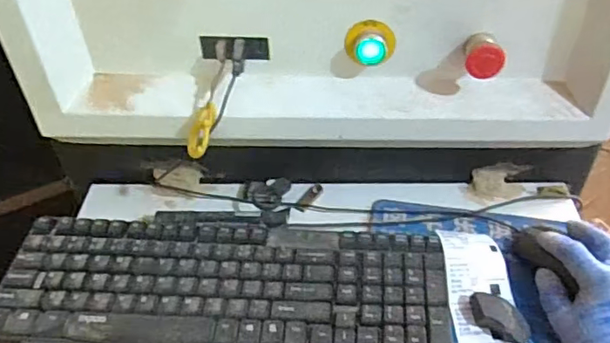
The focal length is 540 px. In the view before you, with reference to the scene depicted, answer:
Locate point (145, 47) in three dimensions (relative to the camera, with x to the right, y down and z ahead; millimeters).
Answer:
(-142, -112, 514)

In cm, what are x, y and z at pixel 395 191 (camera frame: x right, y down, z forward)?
(10.5, 2.3, 60.8)

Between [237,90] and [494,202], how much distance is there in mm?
309

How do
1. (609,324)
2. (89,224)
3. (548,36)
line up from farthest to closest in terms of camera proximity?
(89,224) → (548,36) → (609,324)

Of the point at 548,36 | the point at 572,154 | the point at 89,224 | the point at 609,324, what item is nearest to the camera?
the point at 609,324

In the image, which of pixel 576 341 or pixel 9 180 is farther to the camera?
pixel 9 180

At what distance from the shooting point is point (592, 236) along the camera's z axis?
1.607ft

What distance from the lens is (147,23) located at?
497 millimetres

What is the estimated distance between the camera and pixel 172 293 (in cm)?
49.5

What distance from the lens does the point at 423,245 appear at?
52.0 cm

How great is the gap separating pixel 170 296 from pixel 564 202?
0.437 meters

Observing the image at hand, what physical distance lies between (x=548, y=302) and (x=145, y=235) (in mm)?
388

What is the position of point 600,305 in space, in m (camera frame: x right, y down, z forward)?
(0.255, 0.116, 0.437)

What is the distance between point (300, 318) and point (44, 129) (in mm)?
303

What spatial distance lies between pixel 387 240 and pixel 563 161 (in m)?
0.263

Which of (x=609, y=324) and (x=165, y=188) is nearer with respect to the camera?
(x=609, y=324)

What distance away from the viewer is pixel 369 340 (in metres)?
0.455

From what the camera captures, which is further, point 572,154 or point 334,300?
point 572,154

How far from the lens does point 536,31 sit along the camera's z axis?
48.3 centimetres

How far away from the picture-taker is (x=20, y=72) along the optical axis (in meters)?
0.500

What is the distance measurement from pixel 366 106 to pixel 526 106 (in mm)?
164

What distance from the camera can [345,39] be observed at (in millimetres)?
494

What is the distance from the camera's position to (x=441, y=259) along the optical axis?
512mm
